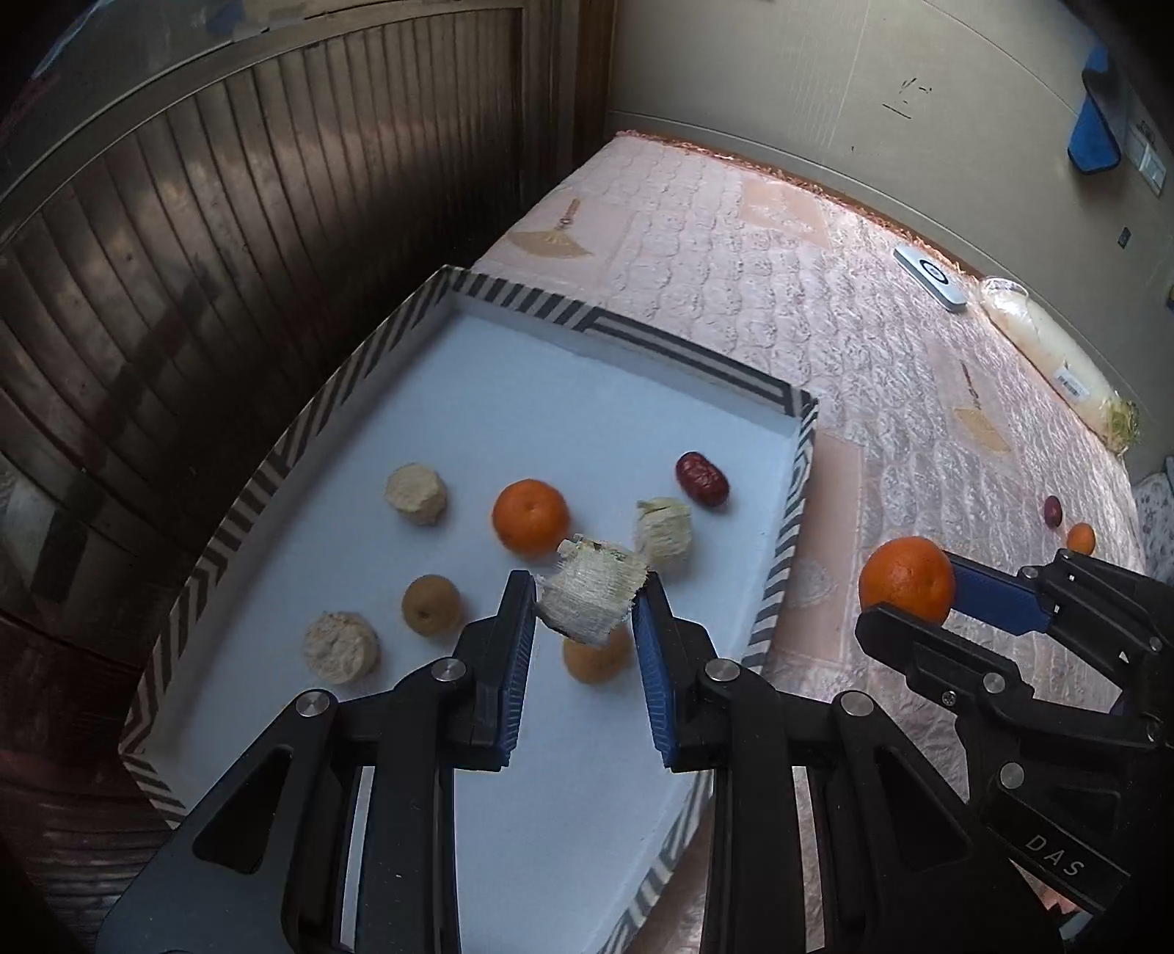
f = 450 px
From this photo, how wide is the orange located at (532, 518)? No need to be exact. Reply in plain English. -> It measures about 3 cm.
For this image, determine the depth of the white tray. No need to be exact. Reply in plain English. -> Estimated at 24 cm.
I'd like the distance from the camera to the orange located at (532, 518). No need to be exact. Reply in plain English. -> Close to 18 cm.
